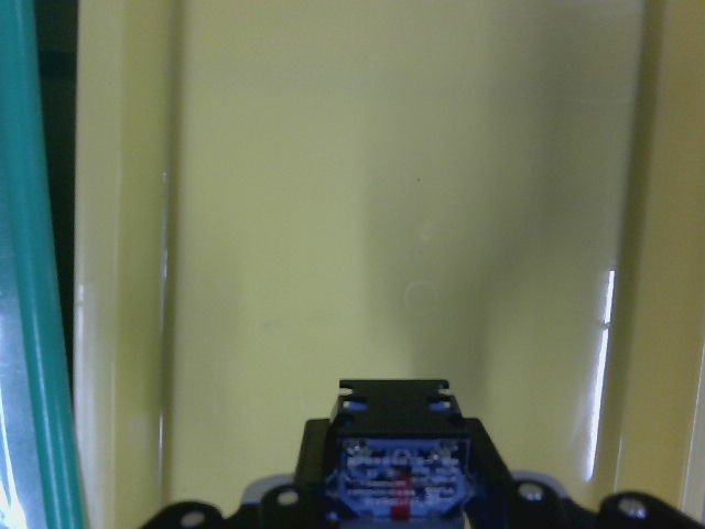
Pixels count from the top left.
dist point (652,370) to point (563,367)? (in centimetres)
3.9 cm

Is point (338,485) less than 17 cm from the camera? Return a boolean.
True

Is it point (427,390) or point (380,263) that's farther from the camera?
Point (380,263)

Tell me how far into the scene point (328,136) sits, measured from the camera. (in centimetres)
21.3 cm

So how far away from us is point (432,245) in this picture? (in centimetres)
22.5 cm

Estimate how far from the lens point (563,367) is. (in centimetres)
24.1 cm

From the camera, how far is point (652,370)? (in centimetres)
23.4 cm

